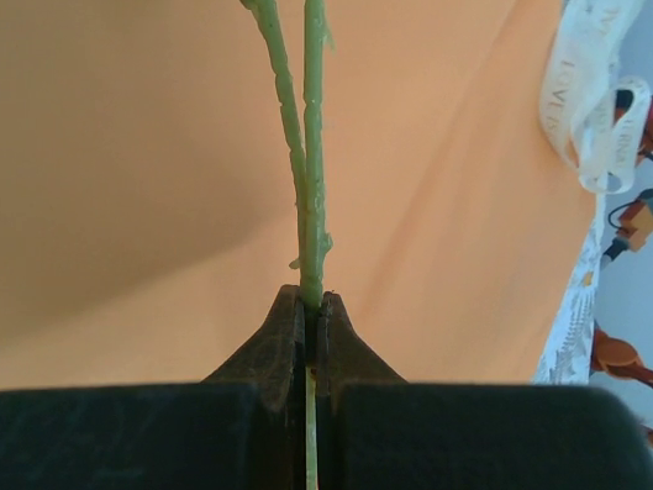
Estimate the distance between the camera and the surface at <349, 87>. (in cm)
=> 19.5 cm
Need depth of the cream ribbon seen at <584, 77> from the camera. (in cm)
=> 33.5 cm
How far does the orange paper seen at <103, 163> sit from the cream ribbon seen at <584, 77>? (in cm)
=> 32.8 cm
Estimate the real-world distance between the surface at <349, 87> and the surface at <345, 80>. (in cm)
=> 0.4 cm
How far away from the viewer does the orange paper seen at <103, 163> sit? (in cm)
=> 13.1 cm
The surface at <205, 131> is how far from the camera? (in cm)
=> 15.2 cm
